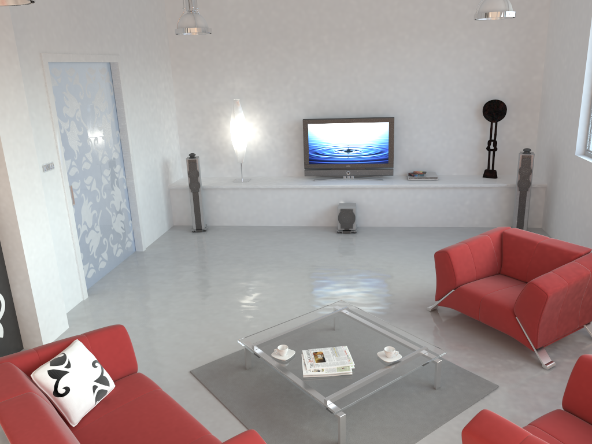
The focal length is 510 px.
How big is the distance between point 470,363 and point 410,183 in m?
3.71

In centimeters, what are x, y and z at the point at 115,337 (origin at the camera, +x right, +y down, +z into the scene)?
(-122, 78, 346)

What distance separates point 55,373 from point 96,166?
11.5ft

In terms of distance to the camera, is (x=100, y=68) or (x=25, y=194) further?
(x=100, y=68)

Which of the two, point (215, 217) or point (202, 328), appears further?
point (215, 217)

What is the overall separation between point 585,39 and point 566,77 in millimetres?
629

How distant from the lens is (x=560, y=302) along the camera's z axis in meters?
4.03

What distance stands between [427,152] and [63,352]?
20.0 feet

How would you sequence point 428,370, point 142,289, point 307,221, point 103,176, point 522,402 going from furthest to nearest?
point 307,221, point 103,176, point 142,289, point 428,370, point 522,402

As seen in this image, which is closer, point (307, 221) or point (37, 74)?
point (37, 74)

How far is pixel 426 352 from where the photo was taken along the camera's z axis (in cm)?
377

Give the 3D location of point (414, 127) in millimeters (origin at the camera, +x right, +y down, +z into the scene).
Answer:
(1785, -1427, 7740)

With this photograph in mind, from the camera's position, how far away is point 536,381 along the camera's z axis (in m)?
3.87

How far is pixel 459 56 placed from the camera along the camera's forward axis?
7.37 metres

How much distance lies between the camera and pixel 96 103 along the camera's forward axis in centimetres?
599

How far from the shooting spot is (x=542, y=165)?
729cm

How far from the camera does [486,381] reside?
387 cm

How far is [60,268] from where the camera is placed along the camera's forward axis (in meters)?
5.16

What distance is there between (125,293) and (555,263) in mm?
4352

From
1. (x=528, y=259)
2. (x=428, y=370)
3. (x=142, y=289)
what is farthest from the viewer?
(x=142, y=289)

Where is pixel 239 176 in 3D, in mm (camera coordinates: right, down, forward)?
(-919, -740, 8362)

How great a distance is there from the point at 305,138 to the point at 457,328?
4045 millimetres

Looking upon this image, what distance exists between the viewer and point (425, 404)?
12.0 ft
